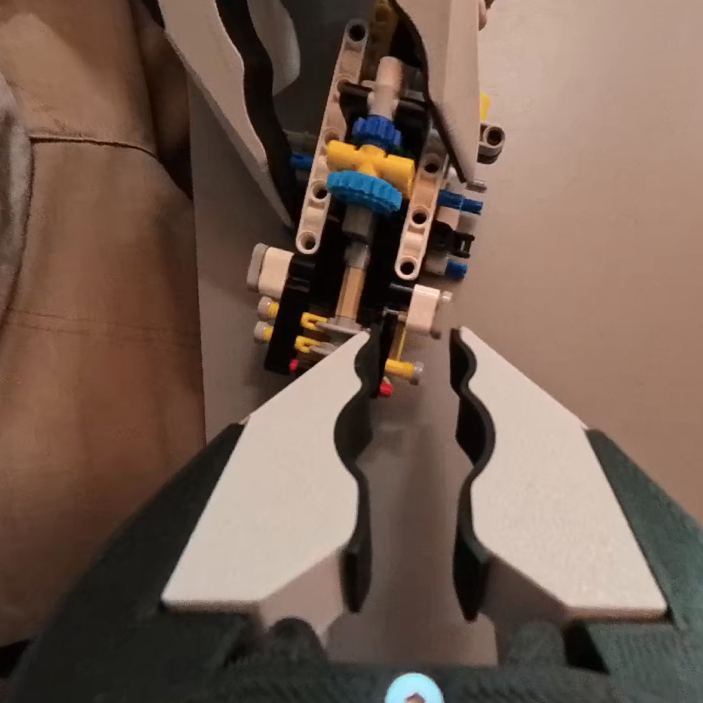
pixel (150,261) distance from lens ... 247 millimetres.
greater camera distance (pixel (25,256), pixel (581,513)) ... Pixel (25,256).
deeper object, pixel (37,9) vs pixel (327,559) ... Pixel (37,9).
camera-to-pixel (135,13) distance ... 277 millimetres.
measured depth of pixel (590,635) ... 55 millimetres.
